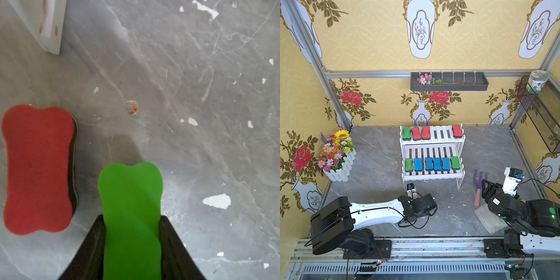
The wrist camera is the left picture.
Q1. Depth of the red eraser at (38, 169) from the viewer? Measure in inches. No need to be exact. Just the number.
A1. 4

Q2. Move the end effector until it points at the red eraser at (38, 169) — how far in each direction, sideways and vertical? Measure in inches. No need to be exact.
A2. left 2, then up 1

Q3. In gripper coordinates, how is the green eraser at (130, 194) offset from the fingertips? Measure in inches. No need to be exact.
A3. right 0, then up 1, then forward 0

